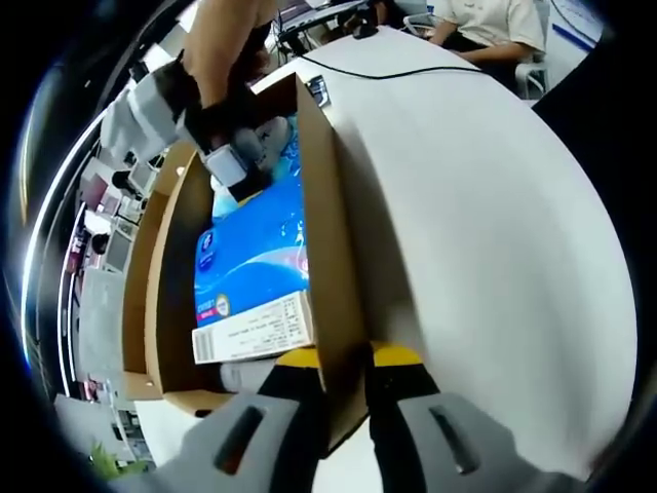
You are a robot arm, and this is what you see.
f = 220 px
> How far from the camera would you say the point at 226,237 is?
0.154 metres.
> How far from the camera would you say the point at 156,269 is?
0.148 metres.
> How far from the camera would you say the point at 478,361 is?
0.114 metres.
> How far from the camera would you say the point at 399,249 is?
0.166 metres.
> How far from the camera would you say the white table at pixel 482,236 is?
0.143 metres.
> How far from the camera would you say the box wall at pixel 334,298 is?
0.107 metres.
